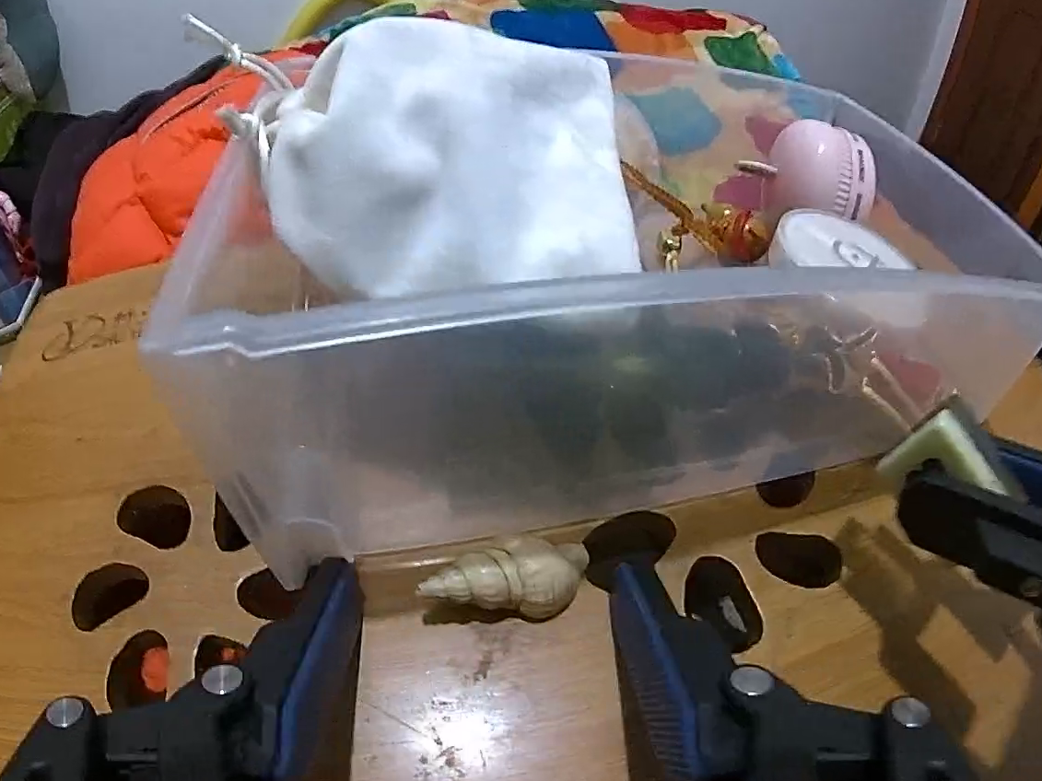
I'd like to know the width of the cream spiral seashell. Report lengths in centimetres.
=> Roughly 1.6cm
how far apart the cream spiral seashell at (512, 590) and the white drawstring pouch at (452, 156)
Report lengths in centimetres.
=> Roughly 9.0cm
